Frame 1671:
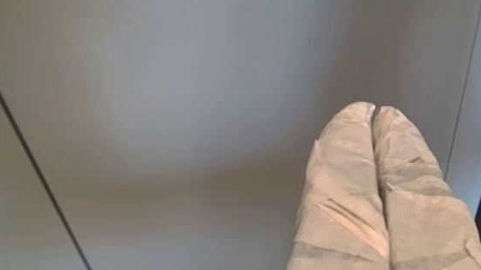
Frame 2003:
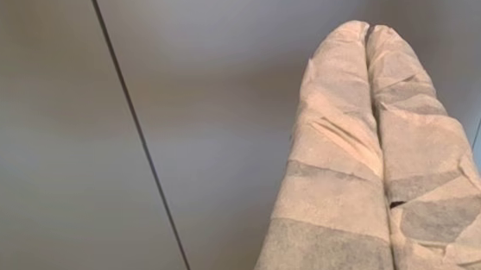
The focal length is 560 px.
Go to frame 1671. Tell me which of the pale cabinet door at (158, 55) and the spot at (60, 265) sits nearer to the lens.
The pale cabinet door at (158, 55)
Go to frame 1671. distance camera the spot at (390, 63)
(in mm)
About 566 mm
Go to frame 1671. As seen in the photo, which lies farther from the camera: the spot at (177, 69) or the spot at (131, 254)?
The spot at (131, 254)
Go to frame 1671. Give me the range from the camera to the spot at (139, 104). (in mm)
About 522 mm
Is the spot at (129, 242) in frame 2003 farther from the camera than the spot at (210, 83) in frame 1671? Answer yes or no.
Yes
